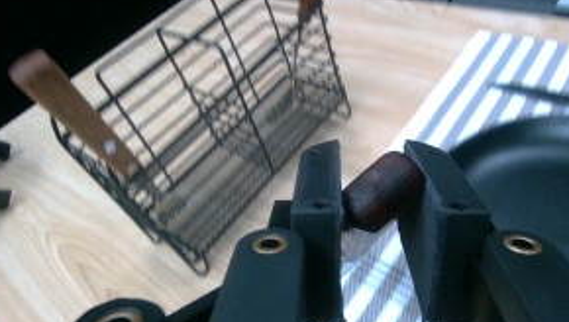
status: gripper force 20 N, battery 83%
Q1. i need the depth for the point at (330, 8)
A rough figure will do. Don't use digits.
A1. Five hundred seventy-six millimetres

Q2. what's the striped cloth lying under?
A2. a round black pan or plate

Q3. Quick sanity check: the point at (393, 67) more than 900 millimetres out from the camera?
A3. Nope

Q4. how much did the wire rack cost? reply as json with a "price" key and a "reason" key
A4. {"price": null, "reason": "can't tell the price of the rack from a photo"}

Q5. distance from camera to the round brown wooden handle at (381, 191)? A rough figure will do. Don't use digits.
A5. Eighty-eight millimetres

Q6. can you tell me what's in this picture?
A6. a black gripper holds a dark reddish-brown handle over a light wood table, with a wire rack and a blue and white striped cloth nearby.

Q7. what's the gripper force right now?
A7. the gripper force is 20 N.

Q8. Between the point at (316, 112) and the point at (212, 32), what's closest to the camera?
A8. The point at (316, 112)

